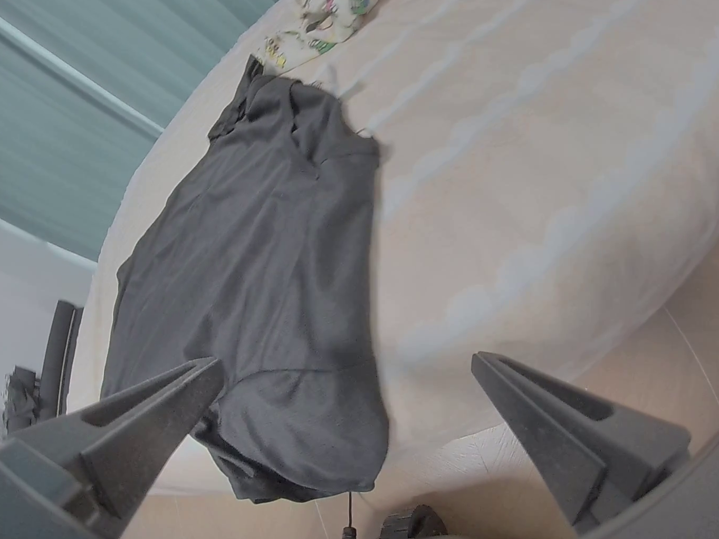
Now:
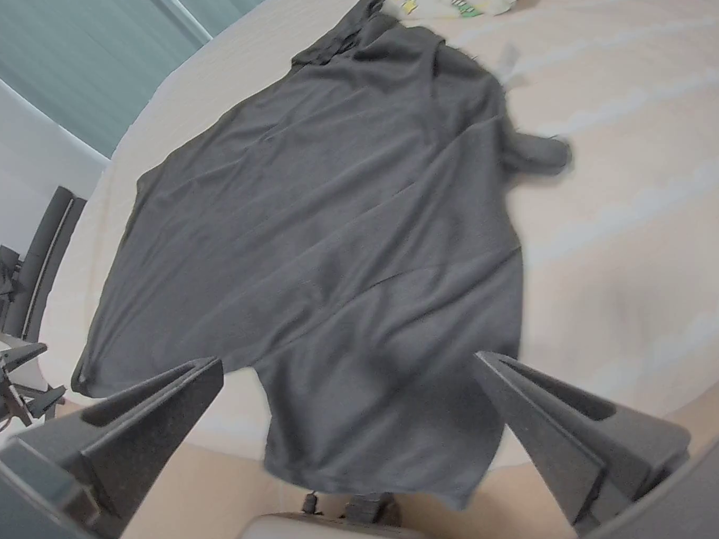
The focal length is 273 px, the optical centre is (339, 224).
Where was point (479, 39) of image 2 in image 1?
[327, 68]
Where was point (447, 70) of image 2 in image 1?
[302, 105]
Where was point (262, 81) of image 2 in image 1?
[193, 161]
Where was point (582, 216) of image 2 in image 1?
[400, 175]
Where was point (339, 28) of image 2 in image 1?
[235, 100]
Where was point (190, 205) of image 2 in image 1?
[153, 278]
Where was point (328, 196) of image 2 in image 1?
[231, 235]
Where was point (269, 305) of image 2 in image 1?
[202, 331]
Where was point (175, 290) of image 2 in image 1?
[150, 348]
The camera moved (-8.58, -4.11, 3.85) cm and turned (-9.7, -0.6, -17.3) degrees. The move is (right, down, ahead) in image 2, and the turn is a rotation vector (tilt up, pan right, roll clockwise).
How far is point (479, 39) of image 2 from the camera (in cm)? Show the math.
Same point in image 1: (327, 68)
Lens distortion: too large to triangulate
Estimated depth ≈ 22.5 cm
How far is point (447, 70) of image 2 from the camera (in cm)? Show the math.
Same point in image 1: (302, 105)
Lens distortion: too large to triangulate
Estimated depth ≈ 21.6 cm
